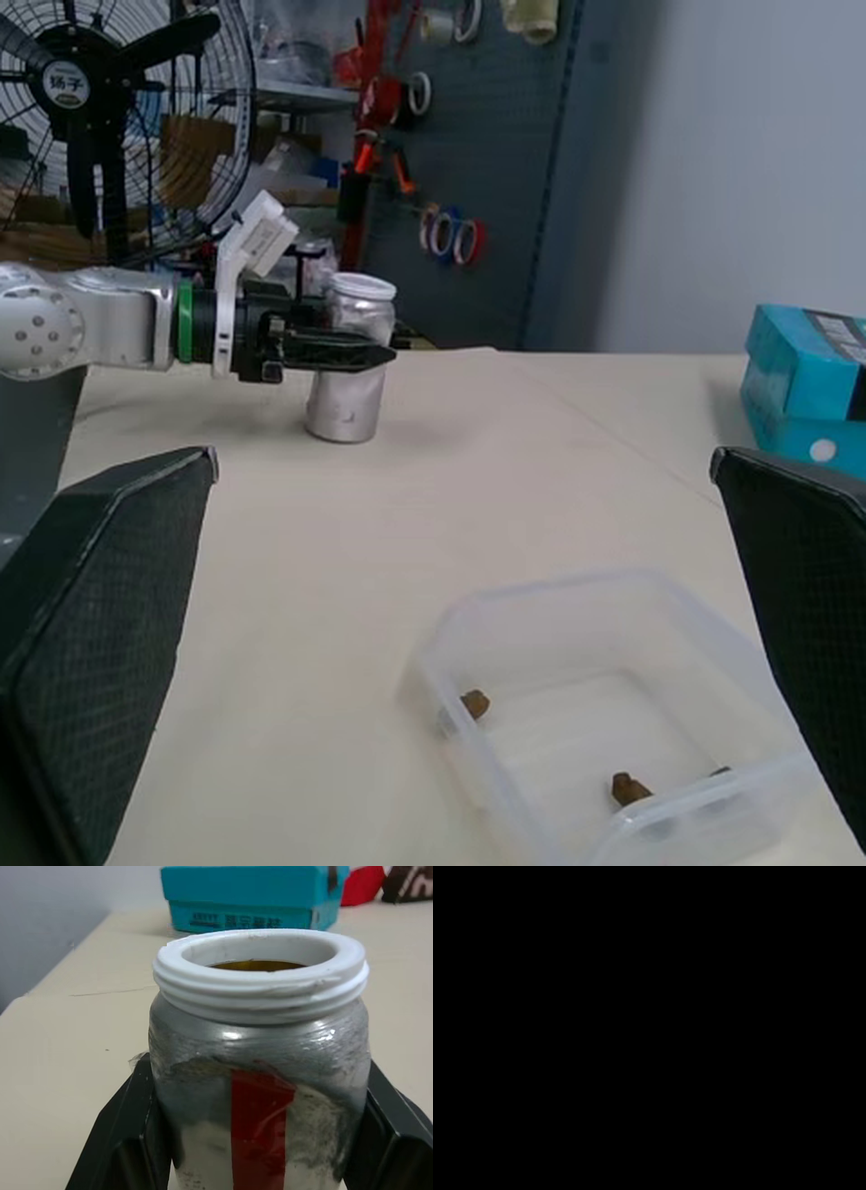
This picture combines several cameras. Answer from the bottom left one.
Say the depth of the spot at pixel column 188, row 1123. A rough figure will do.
roughly 61 mm
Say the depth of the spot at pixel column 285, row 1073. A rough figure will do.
roughly 54 mm
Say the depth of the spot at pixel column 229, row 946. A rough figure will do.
roughly 76 mm
